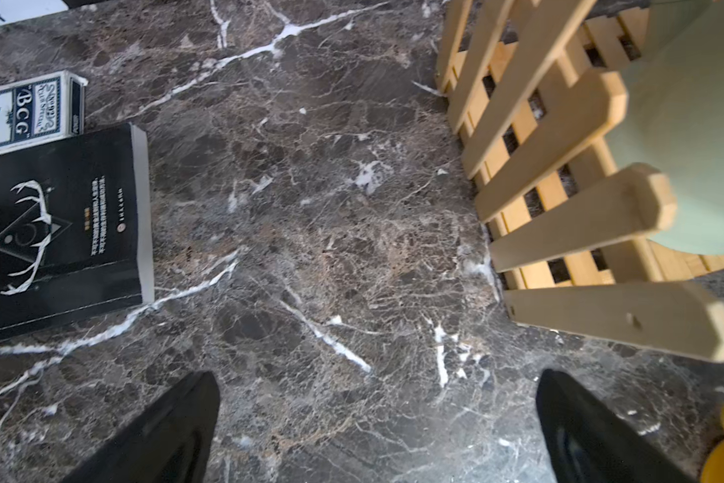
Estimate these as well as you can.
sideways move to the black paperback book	Left by 28.0 centimetres
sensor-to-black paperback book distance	27.1 centimetres
